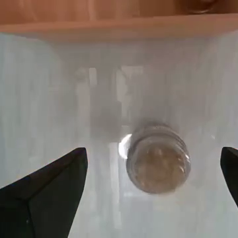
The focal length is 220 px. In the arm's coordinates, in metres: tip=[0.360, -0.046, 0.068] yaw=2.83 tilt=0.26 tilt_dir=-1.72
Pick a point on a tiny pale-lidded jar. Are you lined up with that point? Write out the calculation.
Tiny pale-lidded jar: pixel (156, 158)
Going straight down, the gripper lands at: (153, 133)
Error right in the picture ≈ 0.002 m
Error up in the picture ≈ -0.013 m
Picture right, in the arm's axes = (cos(yaw), sin(yaw)) = (cos(2.83), sin(2.83)) = (-0.952, 0.307)
Picture up, in the arm's axes = (-sin(yaw), cos(yaw)) = (-0.307, -0.952)
Move = error right × picture right + error up × picture up = 0.002 × (-0.952, 0.307) + (-0.013) × (-0.307, -0.952) = (0.002, 0.013) m
Target = tip + move = (0.360, -0.046) + (0.002, 0.013) = (0.362, -0.033) m
Distance to move = √(0.002² + 0.013²) = 0.013 m
Lined up (within 0.02 m)? 0.013 < 0.02, so yes
